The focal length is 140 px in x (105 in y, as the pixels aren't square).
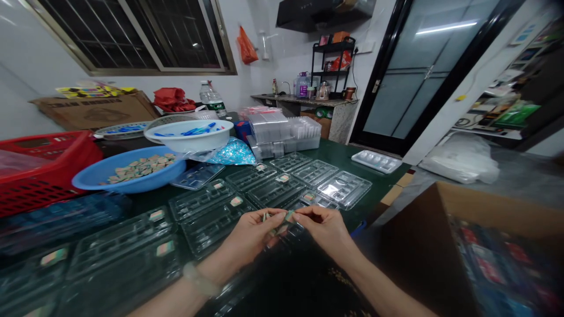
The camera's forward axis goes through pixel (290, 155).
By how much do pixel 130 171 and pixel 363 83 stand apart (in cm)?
201.6

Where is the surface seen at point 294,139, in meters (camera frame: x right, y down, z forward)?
(0.015, -0.089, 0.585)

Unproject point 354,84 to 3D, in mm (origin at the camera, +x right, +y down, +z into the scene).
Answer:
(671, -1015, 1487)

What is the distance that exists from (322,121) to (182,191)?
1621 millimetres

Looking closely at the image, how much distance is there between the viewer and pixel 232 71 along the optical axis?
1.912m

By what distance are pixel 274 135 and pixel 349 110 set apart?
1.392 metres

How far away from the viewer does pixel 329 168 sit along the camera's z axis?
526mm

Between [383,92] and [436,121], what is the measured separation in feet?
2.186

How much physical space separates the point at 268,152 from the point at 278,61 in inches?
86.55

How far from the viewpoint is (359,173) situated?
1.647 feet

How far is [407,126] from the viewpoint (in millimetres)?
1541

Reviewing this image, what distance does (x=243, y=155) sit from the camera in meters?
0.560

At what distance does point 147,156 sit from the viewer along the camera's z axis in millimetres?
567

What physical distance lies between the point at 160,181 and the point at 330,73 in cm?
193.1

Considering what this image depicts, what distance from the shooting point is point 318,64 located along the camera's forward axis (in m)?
1.552

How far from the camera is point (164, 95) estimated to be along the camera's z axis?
99.3 centimetres

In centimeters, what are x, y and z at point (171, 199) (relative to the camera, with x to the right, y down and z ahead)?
(-35.3, 17.4, 41.0)

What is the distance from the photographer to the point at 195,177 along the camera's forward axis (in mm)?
498
